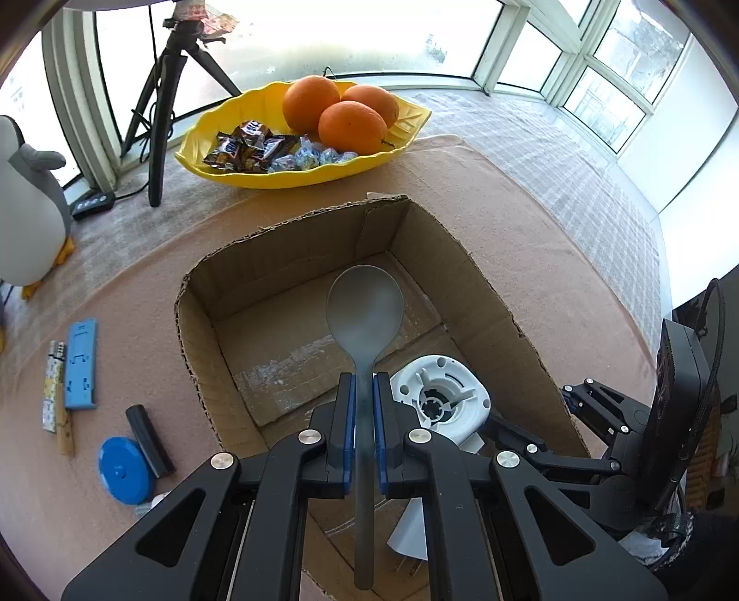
I'd like the distance from the camera to the spot at pixel (469,237). -> ~27.2 centimeters
Figure out whether the spot at pixel (459,442) or the spot at pixel (443,202) is nearer the camera. -> the spot at pixel (459,442)
How far from the camera would you say the spot at pixel (356,108) is? -> ~24.0 centimeters
closest to cam between the spot at pixel (142,246) and the spot at pixel (258,438)? -> the spot at pixel (258,438)
Need depth of the spot at pixel (412,417) from the camera. -> ~9.3 centimeters
